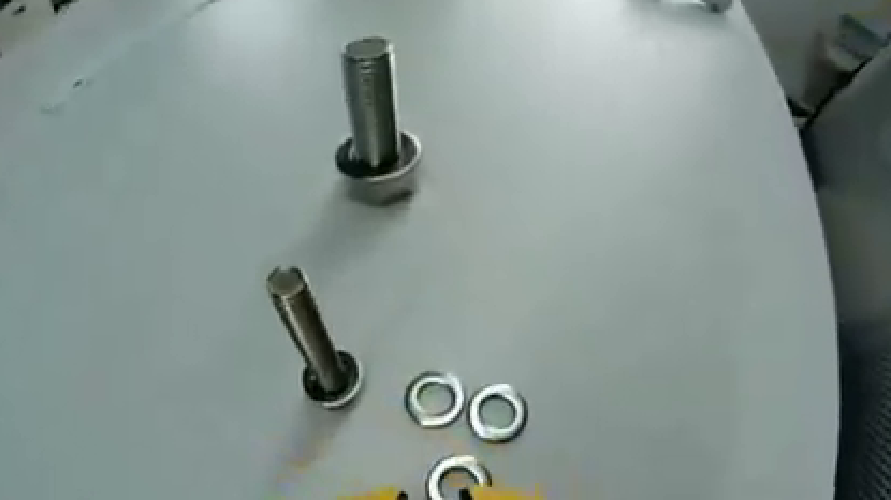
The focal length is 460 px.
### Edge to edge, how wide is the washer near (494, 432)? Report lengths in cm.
1.9

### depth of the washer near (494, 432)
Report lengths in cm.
13.8

